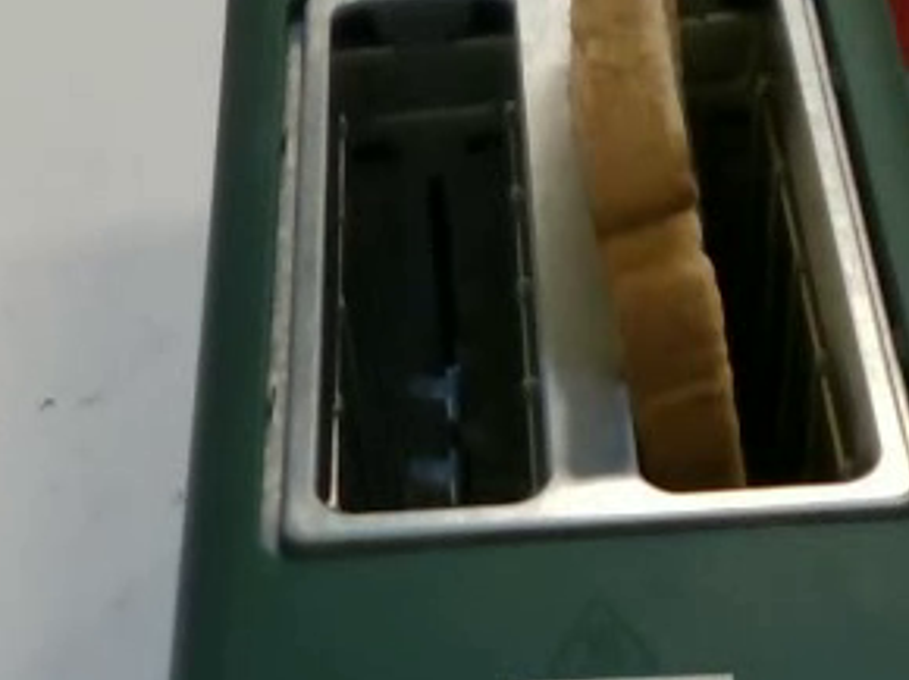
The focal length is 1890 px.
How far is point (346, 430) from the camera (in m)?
0.306
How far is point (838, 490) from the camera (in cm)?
27.0
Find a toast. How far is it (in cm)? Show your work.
Position in the image: (644, 173)
Edge pixels: (583, 170), (692, 153)
Size in pixels = sqrt((692 - 583)**2 + (170 - 153)**2) = 110 px
Real size ~ 1.5 cm
Distance = focal length * real size / size in pixels = 1890 * 1.5 / 110 = 25.8 cm
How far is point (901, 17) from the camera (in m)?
0.946
